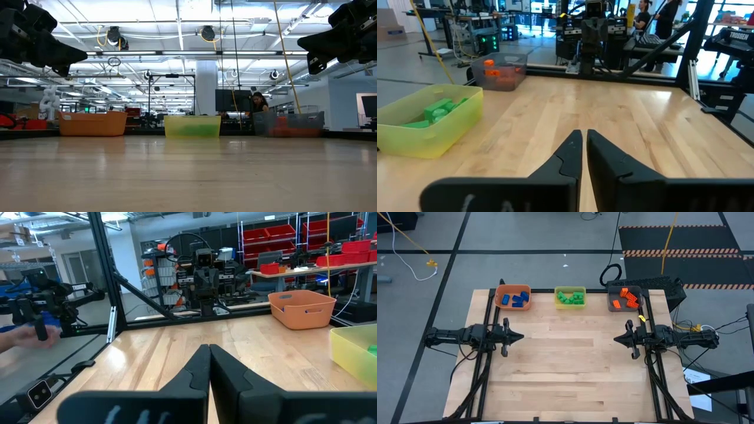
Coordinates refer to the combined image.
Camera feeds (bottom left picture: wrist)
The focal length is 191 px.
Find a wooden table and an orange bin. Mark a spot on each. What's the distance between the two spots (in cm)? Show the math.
Wooden table: pixel (159, 353), depth ≈ 54.3 cm
Orange bin: pixel (301, 309), depth ≈ 53.2 cm
Difference across the image ≈ 41.9 cm
Depth difference = 54.3 - 53.2 = 1.1 cm
Total distance = √(difference across the image² + depth difference²) = √(41.9² + 1.1²) = 41.9 cm
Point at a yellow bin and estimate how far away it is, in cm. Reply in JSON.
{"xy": [353, 350], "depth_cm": 32.8}
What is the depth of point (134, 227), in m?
4.763
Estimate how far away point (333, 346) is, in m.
0.383
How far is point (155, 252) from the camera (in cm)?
301.1
